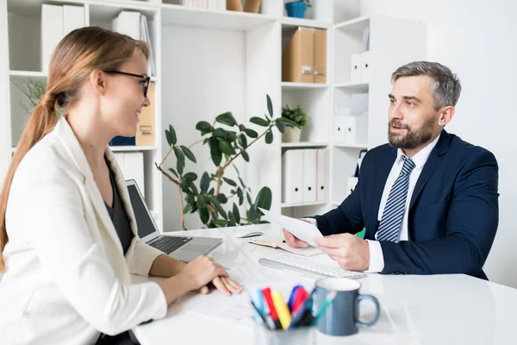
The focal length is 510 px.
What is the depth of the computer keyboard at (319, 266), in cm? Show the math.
Opposite edges: (262, 257), (365, 277)
True span parallel to the image plane ≈ 30.7 cm
Span in the image = √((365 - 262)² + (277 - 257)²) = 105 px
Depth = focal length · true span / span in the image = 510 · 30.7 / 105 = 149.1 cm
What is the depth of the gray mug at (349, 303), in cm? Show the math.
Opposite edges: (313, 306), (380, 306)
True span parallel to the image plane ≈ 13.5 cm
Span in the image = 380 - 313 = 67 px
Depth = focal length · true span / span in the image = 510 · 13.5 / 67 = 102.8 cm
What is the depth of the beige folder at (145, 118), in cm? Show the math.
Opposite edges: (151, 82), (151, 146)
True span parallel to the image plane ≈ 38.8 cm
Span in the image = 146 - 82 = 64 px
Depth = focal length · true span / span in the image = 510 · 38.8 / 64 = 309.2 cm
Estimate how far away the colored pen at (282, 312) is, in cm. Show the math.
Opposite edges: (273, 290), (287, 328)
True span parallel to the image plane ≈ 6.8 cm
Span in the image = √((287 - 273)² + (328 - 290)²) = 40 px
Depth = focal length · true span / span in the image = 510 · 6.8 / 40 = 86.7 cm
